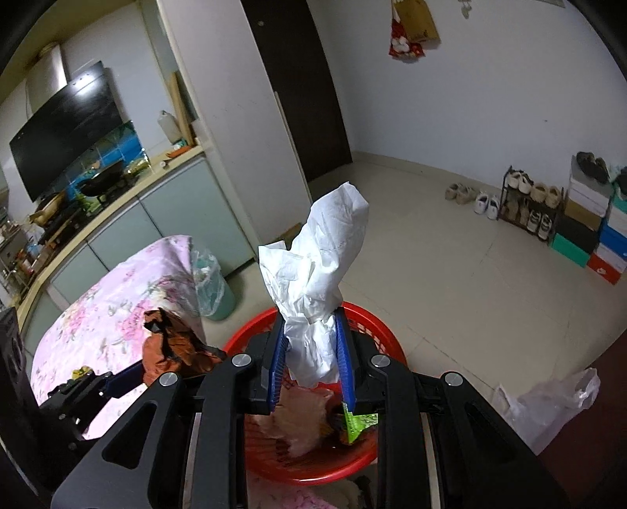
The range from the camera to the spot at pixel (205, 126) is 737 mm.
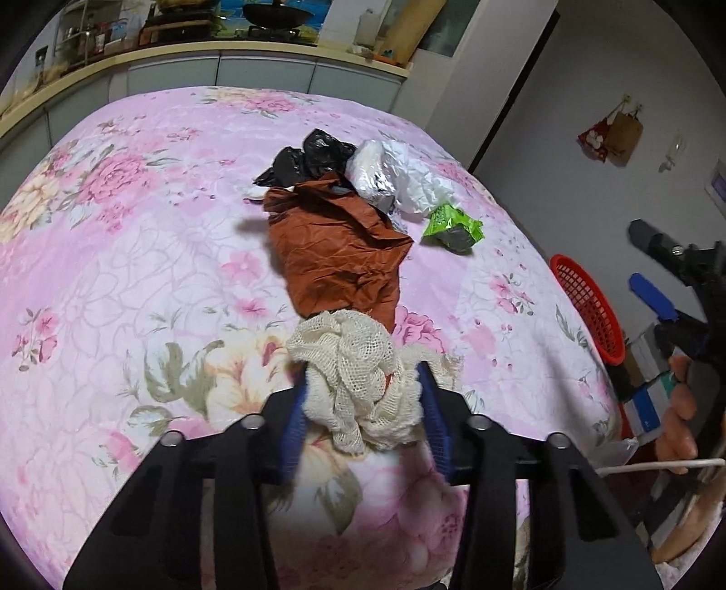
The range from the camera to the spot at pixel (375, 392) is 103 mm.
